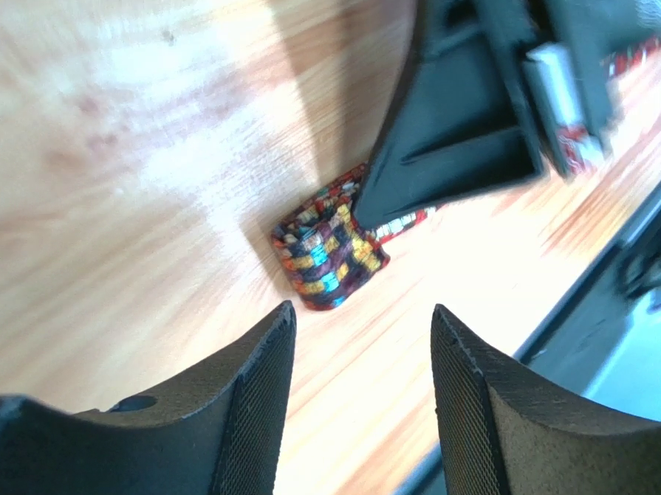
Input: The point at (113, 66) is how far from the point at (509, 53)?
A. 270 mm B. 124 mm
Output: B
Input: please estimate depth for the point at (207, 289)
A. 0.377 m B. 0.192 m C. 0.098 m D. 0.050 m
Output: B
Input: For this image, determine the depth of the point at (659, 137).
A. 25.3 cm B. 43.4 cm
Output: B
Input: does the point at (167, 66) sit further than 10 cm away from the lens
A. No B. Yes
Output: B
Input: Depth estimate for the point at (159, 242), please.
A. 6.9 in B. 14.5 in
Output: A
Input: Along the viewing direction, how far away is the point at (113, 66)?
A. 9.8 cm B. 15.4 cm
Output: B
